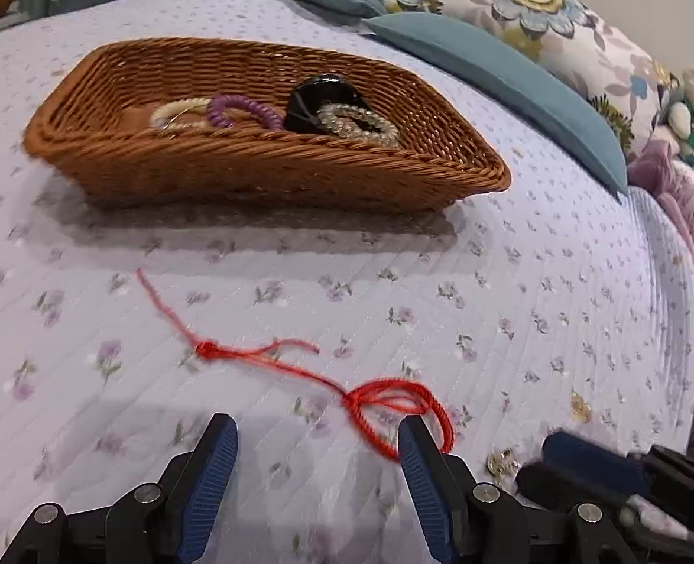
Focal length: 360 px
how far away is the point at (123, 321) from the camera in this shot
Answer in inches.
Answer:
5.1 inches.
How far off is the lilac floral quilt seen at (33, 289) from whoever took this picture in inches?
Answer:
4.7 inches.
Is the point at (507, 473) nearer to the point the photo was taken from than the point at (528, 135)? Reply YES or NO.
Answer:
YES.
What depth would a depth sensor at the camera report for the point at (250, 553) in inches?
Answer:
3.5 inches.
what depth is the point at (576, 266) at
Answer in inches.
Answer:
11.7 inches.
Check which of the point at (512, 352) and the point at (177, 276) is farther from the camera.
Answer:
The point at (512, 352).
